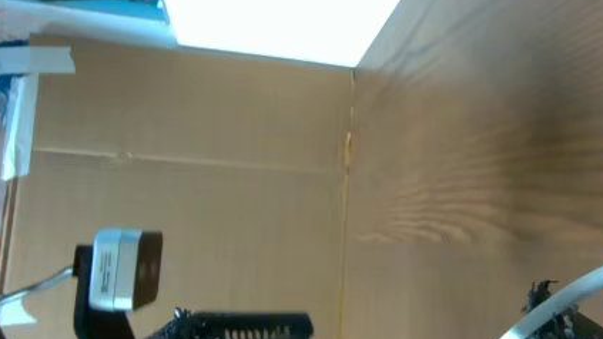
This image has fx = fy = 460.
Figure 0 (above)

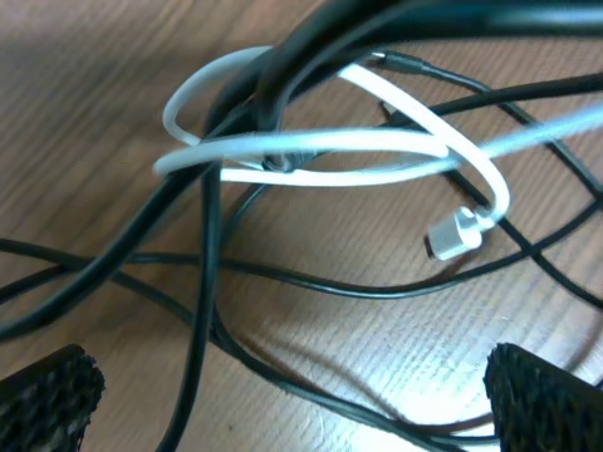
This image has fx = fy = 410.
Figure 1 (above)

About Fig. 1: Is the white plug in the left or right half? Right
